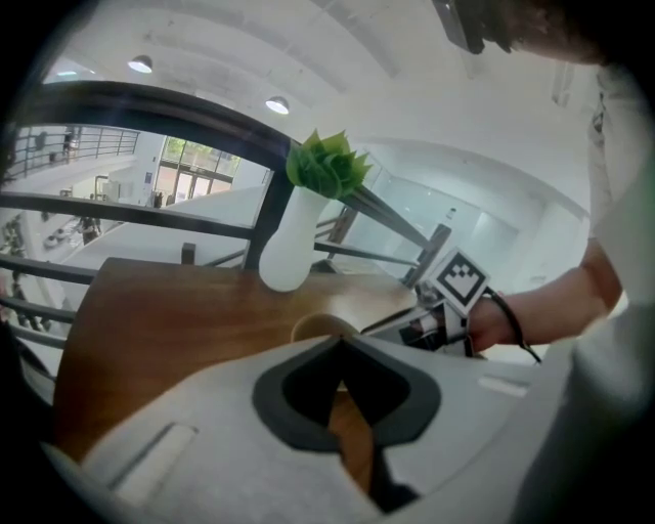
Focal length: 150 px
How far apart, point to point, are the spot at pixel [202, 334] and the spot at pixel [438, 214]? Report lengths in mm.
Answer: 3995
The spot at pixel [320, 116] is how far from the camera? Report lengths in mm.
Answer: 3125
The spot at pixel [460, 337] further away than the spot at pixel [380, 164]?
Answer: no
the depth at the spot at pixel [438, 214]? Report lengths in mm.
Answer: 3080
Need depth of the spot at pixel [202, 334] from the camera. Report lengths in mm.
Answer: 151
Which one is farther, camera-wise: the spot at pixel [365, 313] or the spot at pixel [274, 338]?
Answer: spot at pixel [365, 313]
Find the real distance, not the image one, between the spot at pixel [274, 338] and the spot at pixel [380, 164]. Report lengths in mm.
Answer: 4270
